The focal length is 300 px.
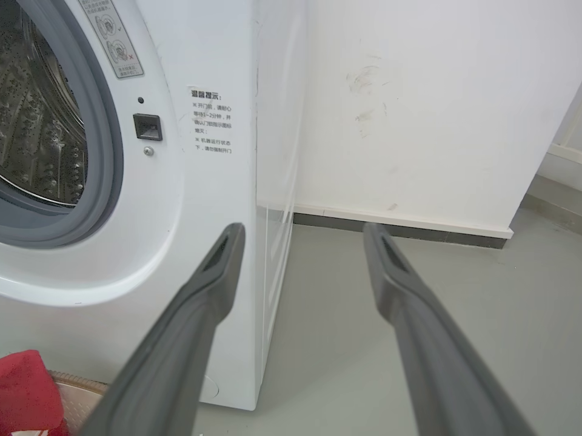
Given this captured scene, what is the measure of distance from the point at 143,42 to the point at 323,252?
0.735m

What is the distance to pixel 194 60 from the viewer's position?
210mm

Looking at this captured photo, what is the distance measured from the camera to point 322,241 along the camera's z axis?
3.046 feet

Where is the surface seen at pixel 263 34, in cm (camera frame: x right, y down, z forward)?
(-2.0, -13.4, 21.5)

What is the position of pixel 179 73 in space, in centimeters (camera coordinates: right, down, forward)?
(-8.1, -10.5, 21.7)

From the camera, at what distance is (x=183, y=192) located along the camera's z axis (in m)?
0.272

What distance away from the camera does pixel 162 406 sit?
0.191 ft

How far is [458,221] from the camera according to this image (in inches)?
36.03

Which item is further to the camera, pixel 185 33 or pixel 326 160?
pixel 326 160

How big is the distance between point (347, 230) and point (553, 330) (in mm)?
586

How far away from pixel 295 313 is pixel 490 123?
2.309ft

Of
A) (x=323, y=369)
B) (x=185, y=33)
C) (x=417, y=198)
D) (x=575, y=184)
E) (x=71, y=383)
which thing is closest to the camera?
(x=185, y=33)

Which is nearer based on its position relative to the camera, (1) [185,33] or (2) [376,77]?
(1) [185,33]

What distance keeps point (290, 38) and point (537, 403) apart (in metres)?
0.763

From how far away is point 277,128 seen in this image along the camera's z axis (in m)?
0.338

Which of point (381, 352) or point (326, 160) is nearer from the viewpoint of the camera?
point (381, 352)

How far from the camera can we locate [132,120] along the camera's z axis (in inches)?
10.34

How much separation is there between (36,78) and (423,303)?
759mm

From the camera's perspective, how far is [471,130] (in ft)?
2.547

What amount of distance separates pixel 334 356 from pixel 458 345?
23.89 inches

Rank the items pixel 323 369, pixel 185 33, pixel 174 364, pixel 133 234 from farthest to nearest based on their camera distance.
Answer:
pixel 323 369
pixel 133 234
pixel 185 33
pixel 174 364

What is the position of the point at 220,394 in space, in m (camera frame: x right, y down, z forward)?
(-0.111, 0.281, 0.477)

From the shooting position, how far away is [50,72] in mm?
551
